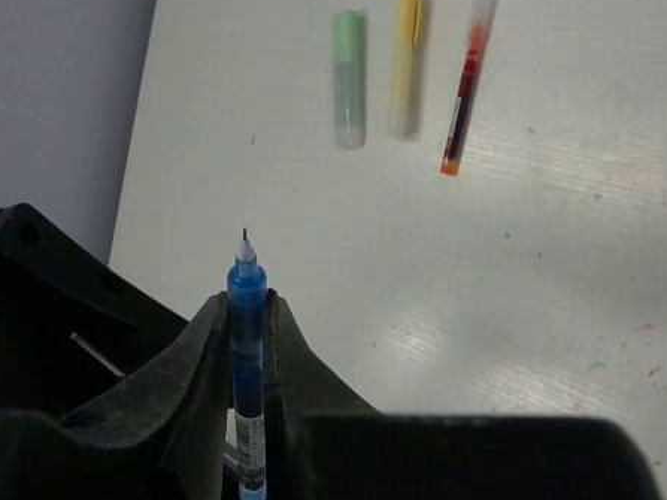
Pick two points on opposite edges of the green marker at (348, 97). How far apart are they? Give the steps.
True span: about 11.8 cm
Endpoints: (346, 11), (350, 148)
Span in pixels = sqrt((350 - 346)^2 + (148 - 11)^2) = 137 px
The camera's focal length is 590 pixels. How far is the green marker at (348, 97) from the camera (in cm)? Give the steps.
Distance from the camera = focal length * true span / span in pixels = 590 * 11.8 / 137 = 50.8 cm
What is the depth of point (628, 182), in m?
0.369
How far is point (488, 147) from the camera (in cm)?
43.2
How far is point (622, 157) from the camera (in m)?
0.372
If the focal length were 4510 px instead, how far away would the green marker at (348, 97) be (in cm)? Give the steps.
Distance from the camera = focal length * true span / span in pixels = 4510 * 11.8 / 137 = 388.5 cm
